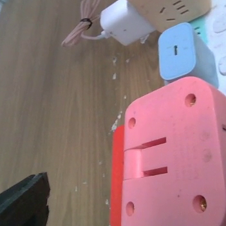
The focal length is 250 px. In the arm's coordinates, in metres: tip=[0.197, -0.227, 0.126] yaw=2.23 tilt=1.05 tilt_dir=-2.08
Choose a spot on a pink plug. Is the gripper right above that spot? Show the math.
Pink plug: pixel (179, 161)
Going straight down, the gripper lands at: (158, 191)
Error right in the image ~ 0.012 m
Error up in the image ~ 0.010 m
Image right, in the arm's axes = (cos(yaw), sin(yaw)) = (cos(2.23), sin(2.23)) = (-0.612, 0.790)
Image up, in the arm's axes = (-sin(yaw), cos(yaw)) = (-0.790, -0.612)
Move = error right * image right + error up * image up = 0.012 * (-0.612, 0.790) + 0.010 * (-0.790, -0.612) = (-0.015, 0.003) m
Target = tip + move = (0.197, -0.227) + (-0.015, 0.003) = (0.182, -0.224) m
Length of the move = sqrt((-0.015)**2 + 0.003**2) = 0.015 m
Lined up (within 0.02 m)? 0.015 < 0.02, so yes
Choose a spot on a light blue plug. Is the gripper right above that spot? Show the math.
Light blue plug: pixel (182, 57)
Going straight down, the gripper lands at: (158, 191)
Error right in the image ~ -0.001 m
Error up in the image ~ 0.088 m
Image right, in the arm's axes = (cos(yaw), sin(yaw)) = (cos(2.23), sin(2.23)) = (-0.612, 0.790)
Image up, in the arm's axes = (-sin(yaw), cos(yaw)) = (-0.790, -0.612)
Move = error right * image right + error up * image up = -0.001 * (-0.612, 0.790) + 0.088 * (-0.790, -0.612) = (-0.069, -0.055) m
Target = tip + move = (0.197, -0.227) + (-0.069, -0.055) = (0.128, -0.282) m
Length of the move = sqrt((-0.069)**2 + (-0.055)**2) = 0.088 m
Lined up (within 0.02 m)? 0.088 >= 0.02, so no
